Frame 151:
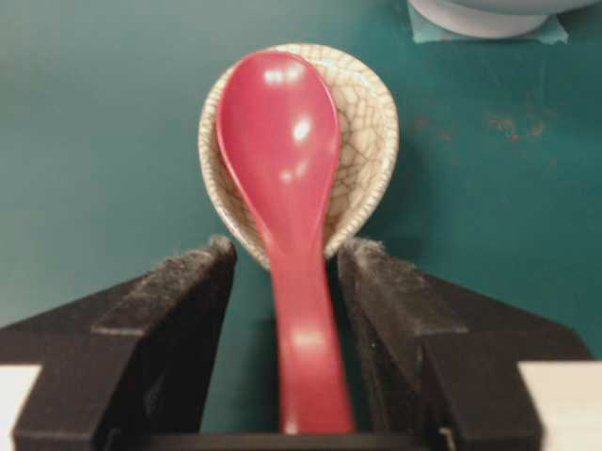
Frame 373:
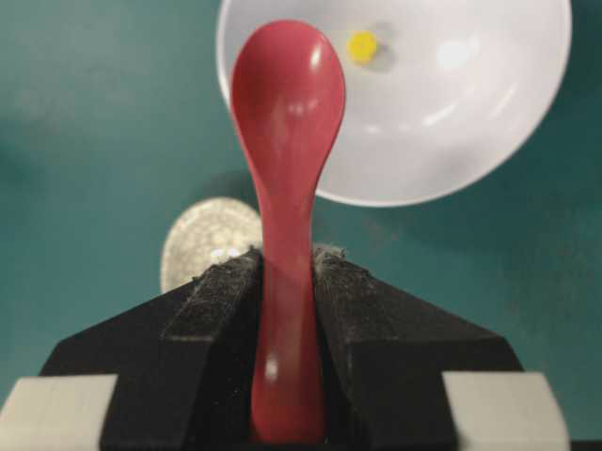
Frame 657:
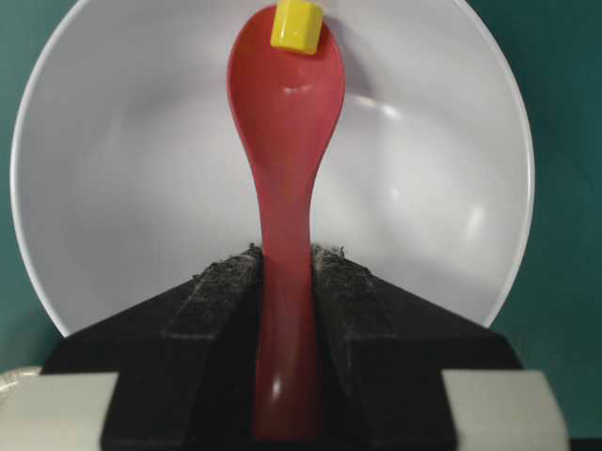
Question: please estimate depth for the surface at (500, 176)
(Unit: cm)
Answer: 18.6 cm.

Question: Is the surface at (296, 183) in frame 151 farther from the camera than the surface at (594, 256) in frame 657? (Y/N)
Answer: N.

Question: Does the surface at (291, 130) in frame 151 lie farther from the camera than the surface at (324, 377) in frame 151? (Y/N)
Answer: Y.

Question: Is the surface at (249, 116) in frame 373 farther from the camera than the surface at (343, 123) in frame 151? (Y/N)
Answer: N.

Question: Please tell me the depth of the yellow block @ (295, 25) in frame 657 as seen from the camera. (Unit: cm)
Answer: 17.1 cm.

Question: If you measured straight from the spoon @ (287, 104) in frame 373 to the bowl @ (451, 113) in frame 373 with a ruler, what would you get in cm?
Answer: 15.9 cm.

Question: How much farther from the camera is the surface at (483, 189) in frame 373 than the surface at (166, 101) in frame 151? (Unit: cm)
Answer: 8.0 cm.

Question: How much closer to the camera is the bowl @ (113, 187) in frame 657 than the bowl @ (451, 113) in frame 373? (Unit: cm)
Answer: 9.0 cm.

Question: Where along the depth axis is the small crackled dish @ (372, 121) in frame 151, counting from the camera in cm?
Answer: 20.5 cm.

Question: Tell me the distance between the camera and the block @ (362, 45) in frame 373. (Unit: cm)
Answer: 30.6 cm.

